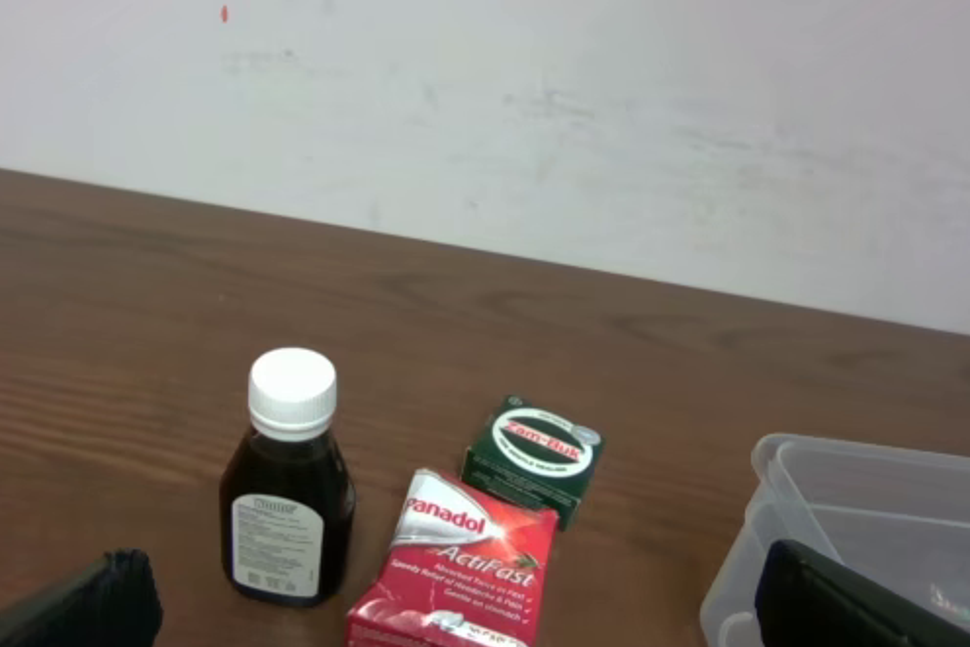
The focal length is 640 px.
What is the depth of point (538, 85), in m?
0.534
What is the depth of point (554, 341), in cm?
49.5
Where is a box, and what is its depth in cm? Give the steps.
Pixel: (530, 458)
Edge pixels: (481, 434), (587, 484)
Span in the image = sqrt((587 - 481)^2 + (484 - 434)^2) = 117 px
True span: about 6.0 cm
Depth = focal length * true span / span in the image = 640 * 6.0 / 117 = 32.8 cm
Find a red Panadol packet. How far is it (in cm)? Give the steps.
Pixel: (444, 616)
Edge pixels: (387, 566), (539, 610)
Span in the image = sqrt((539 - 387)^2 + (610 - 566)^2) = 158 px
True span: about 6.1 cm
Depth = focal length * true span / span in the image = 640 * 6.1 / 158 = 24.7 cm
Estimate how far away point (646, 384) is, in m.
0.465
